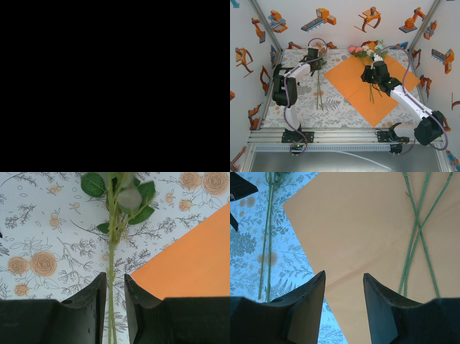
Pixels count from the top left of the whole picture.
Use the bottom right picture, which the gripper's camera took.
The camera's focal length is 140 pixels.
Quick one: depth of the paper at pixel (x=362, y=218)? Measure in centimeters. Leave out the unit.
34.1
How far to the side of the end effector does the paper at pixel (x=362, y=218) lie? Measure in centimeters. Leave out the unit. Use signs: + is right.
4.2
